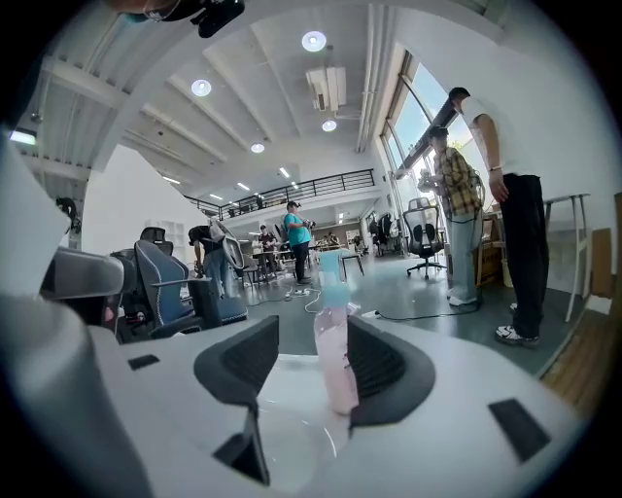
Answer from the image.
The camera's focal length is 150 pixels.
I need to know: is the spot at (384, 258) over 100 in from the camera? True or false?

True

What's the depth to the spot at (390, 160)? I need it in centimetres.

Approx. 414.0 cm

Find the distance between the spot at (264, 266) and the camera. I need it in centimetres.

Approx. 329.5 cm

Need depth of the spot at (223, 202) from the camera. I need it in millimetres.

Approx. 6504 mm

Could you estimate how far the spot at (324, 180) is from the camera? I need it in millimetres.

Approx. 5659 mm

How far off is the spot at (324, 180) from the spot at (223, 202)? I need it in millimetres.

Approx. 4997 mm

